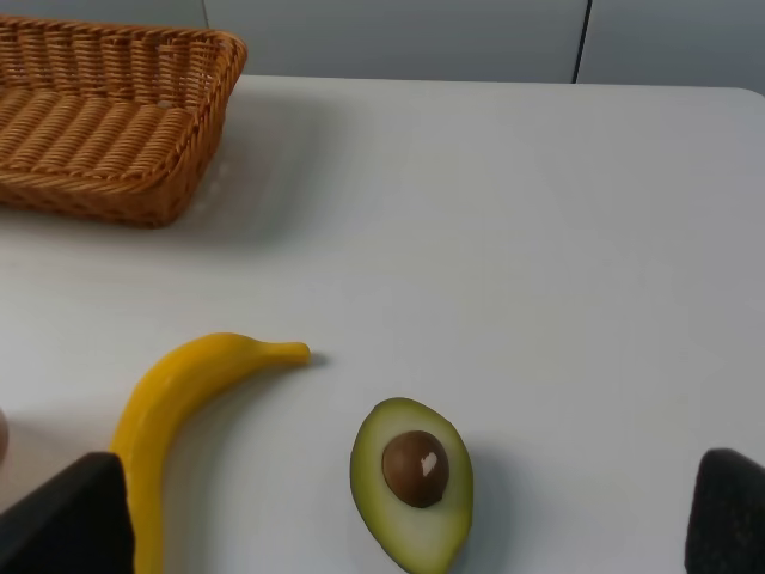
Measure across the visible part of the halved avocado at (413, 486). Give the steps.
Physical span ≈ 6.2 cm
Endpoints: (350, 486), (472, 486)
Span in pixels = 472 - 350 = 122 px
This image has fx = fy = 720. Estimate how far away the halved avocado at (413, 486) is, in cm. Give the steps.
Distance = focal length * physical span / span in pixels = 720 * 6.2 / 122 = 36.6 cm
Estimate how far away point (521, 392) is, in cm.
43.6
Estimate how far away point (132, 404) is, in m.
0.385
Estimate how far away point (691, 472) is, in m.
0.401
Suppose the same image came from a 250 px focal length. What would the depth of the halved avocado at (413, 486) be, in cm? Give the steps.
Distance = focal length * physical span / span in pixels = 250 * 6.2 / 122 = 12.7 cm
